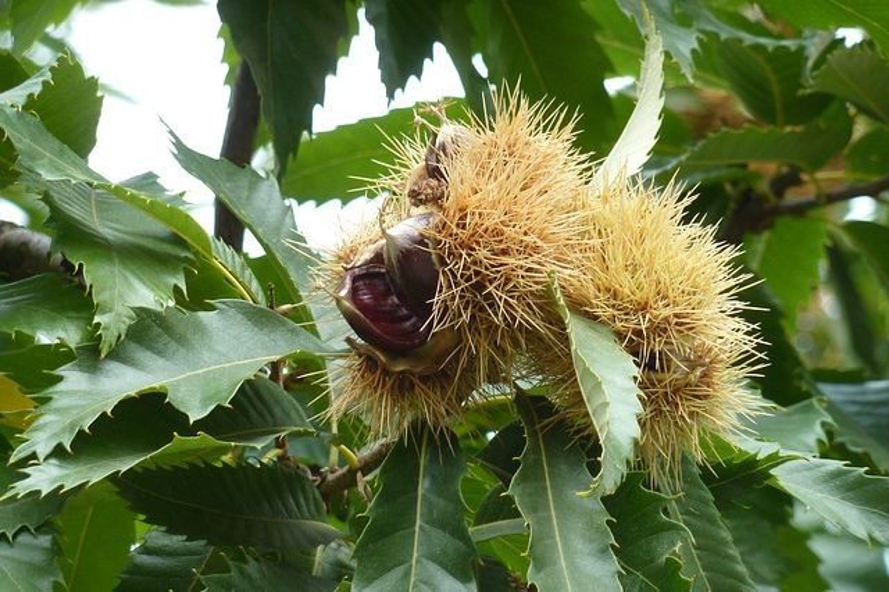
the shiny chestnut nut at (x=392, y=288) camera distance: 45.1 cm
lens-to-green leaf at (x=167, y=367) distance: 44.7 cm
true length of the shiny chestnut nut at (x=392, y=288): 3.2 cm
